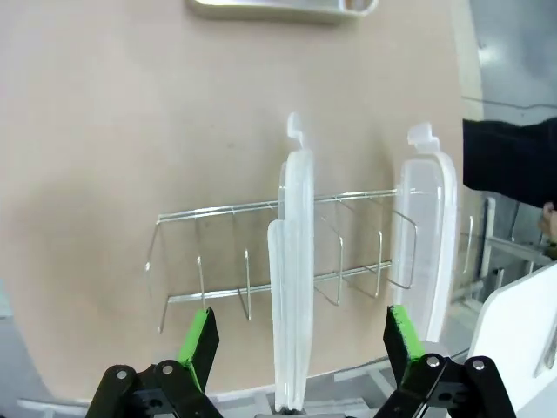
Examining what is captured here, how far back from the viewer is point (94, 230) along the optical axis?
28.2 centimetres

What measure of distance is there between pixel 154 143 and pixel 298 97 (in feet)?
0.492

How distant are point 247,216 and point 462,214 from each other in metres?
1.570

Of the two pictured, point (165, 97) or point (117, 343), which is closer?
point (165, 97)

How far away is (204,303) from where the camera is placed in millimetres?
324

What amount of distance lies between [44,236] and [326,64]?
1.155 feet

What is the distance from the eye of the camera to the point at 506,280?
1716mm

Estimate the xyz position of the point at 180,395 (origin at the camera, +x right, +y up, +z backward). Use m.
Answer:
(-0.032, -0.059, -0.089)

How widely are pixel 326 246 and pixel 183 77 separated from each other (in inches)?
9.16

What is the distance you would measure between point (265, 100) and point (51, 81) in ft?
0.746

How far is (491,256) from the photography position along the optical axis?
5.318 ft

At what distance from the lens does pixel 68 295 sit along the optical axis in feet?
0.941

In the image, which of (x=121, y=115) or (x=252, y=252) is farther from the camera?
(x=252, y=252)

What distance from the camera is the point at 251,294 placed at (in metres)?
0.337

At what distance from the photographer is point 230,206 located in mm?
312

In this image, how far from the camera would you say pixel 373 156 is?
1.110ft

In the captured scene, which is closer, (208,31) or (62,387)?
(208,31)

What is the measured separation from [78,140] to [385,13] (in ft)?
1.210

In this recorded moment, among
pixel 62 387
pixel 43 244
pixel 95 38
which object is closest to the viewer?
pixel 95 38

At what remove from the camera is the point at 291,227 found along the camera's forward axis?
15.3cm

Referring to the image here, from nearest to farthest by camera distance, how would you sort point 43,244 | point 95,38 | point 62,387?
point 95,38, point 43,244, point 62,387

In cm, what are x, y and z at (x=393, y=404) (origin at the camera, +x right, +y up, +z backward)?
(3.5, -5.7, -8.0)

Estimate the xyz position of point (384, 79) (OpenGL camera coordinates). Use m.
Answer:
(0.121, 0.157, -0.322)
